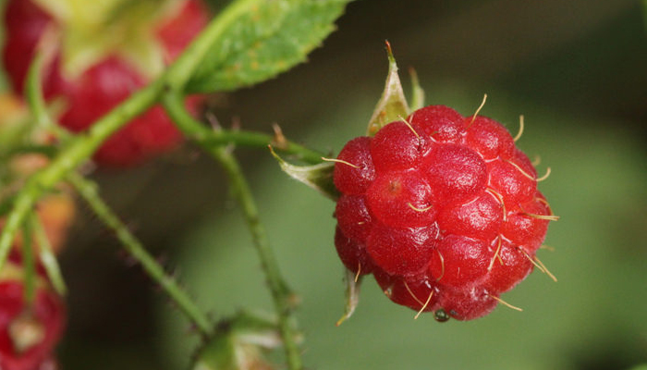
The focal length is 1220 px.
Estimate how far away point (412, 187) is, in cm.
7.7
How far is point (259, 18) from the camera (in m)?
0.097
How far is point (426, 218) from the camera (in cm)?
7.8
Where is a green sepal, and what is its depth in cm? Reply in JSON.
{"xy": [389, 99], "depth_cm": 8.2}
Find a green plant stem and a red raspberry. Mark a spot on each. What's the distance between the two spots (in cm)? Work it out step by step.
Green plant stem: pixel (140, 252), depth: about 9.2 cm
Red raspberry: pixel (439, 211), depth: about 7.8 cm
Difference in the image plane: about 2.2 cm
Depth difference = 9.2 - 7.8 = 1.4 cm
Distance = sqrt(difference in the image plane^2 + depth difference^2) = sqrt(2.2^2 + 1.4^2) = 2.6 cm
